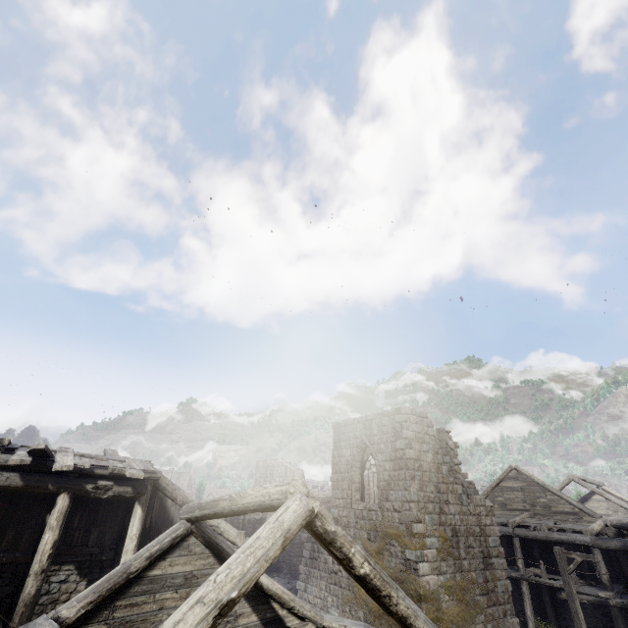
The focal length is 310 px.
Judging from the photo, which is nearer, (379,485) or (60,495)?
(60,495)

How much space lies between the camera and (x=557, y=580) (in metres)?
18.2

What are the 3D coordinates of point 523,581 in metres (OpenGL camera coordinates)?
(12.61, -16.10, -18.91)

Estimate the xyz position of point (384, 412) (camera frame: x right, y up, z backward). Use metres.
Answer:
(3.68, -5.17, -16.47)

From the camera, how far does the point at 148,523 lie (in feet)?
40.8

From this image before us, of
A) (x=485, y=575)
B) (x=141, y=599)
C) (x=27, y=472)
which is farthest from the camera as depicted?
(x=485, y=575)

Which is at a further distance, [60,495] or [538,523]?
[538,523]

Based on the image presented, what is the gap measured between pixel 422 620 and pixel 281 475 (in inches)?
1750

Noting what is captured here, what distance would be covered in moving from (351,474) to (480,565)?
21.9 feet

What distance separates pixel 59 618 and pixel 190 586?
2579 millimetres

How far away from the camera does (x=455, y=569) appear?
13.3 meters

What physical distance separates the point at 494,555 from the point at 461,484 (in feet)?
10.8

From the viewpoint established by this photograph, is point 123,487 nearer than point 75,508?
Yes

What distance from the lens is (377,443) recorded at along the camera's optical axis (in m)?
16.2

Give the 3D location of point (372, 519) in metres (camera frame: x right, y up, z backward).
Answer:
(2.79, -9.81, -14.98)

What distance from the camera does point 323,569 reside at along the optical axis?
18453 mm

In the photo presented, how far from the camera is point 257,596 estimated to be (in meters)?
8.31

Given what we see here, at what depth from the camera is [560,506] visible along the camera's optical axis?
67.8ft

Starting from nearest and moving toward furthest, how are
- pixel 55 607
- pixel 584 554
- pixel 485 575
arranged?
pixel 55 607 → pixel 584 554 → pixel 485 575

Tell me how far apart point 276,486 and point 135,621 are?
15.4 feet

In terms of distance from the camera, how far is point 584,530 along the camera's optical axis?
17906 millimetres

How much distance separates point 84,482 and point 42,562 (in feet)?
6.71

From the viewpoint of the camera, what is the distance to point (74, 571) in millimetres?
10680
